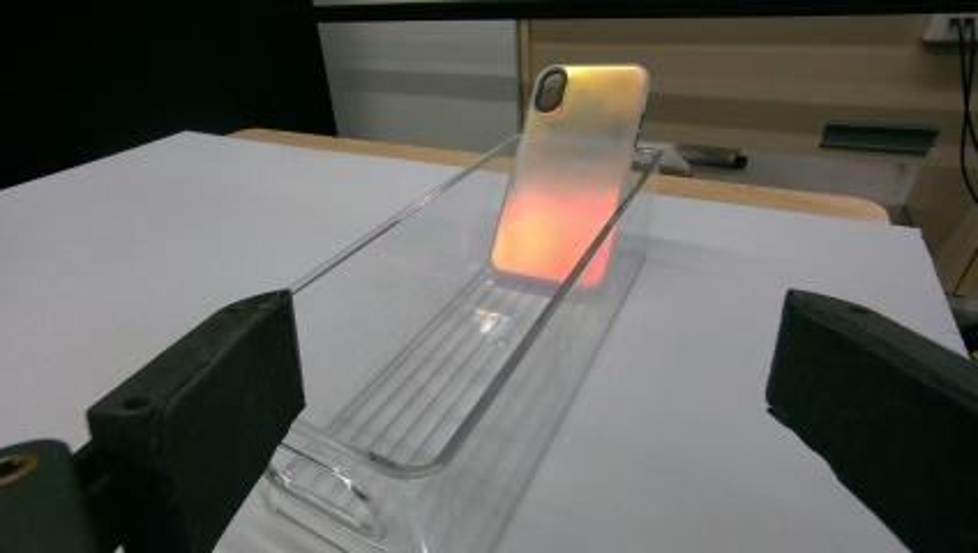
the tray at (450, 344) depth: 26.9 centimetres
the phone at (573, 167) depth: 30.9 centimetres
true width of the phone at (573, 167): 6.8 centimetres
